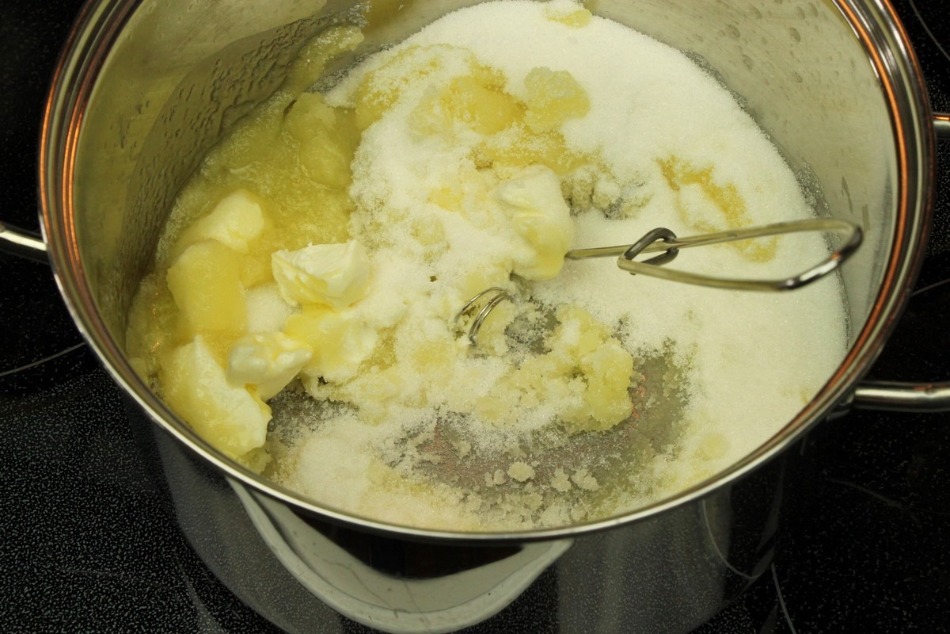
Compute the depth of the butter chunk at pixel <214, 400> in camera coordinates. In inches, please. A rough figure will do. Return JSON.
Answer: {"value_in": 18}
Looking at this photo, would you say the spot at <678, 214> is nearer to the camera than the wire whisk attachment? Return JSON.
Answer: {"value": false}
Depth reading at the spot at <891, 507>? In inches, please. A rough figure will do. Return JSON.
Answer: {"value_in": 19}
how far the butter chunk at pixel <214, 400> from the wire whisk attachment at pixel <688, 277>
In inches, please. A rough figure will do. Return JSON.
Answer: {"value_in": 6}
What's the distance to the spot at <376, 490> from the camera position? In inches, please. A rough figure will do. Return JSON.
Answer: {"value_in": 19}
